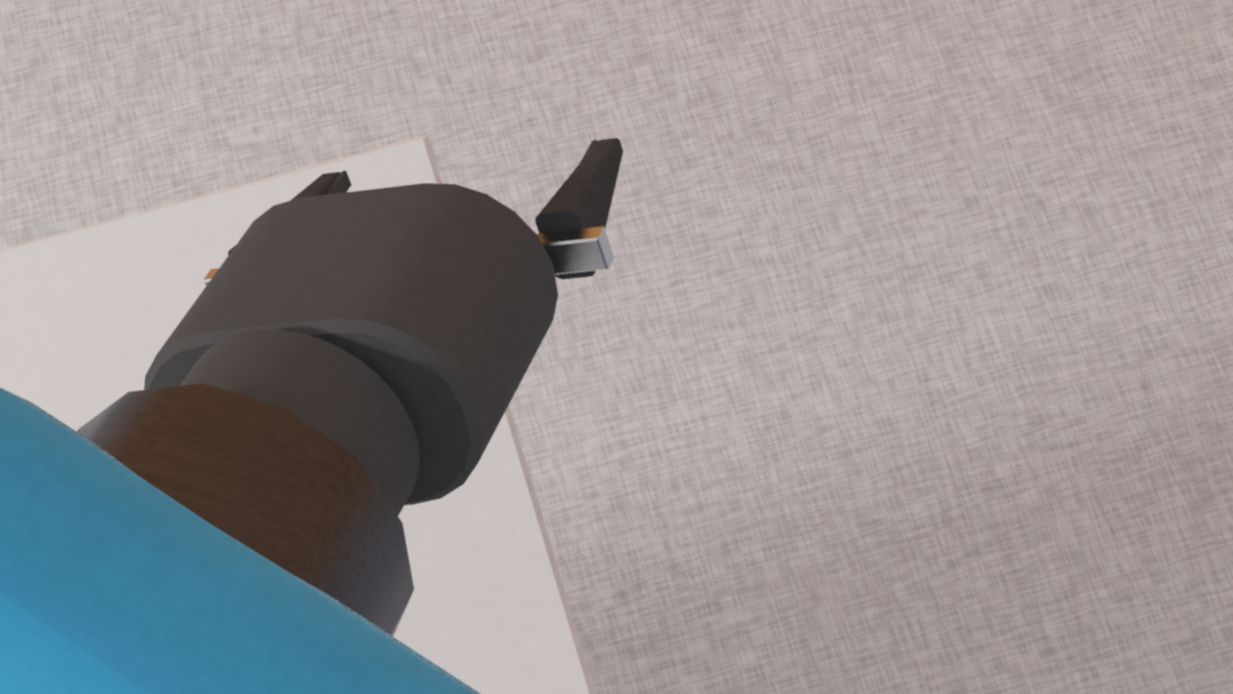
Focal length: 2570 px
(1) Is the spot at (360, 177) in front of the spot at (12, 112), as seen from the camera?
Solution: yep
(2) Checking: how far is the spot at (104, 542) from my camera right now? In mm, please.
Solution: 463 mm
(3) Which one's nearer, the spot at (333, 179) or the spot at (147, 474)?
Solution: the spot at (147, 474)
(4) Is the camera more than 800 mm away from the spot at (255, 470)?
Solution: nope
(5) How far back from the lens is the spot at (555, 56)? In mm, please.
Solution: 1649 mm
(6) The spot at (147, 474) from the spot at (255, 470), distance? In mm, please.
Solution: 21 mm
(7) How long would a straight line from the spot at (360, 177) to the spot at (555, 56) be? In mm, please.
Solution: 837 mm
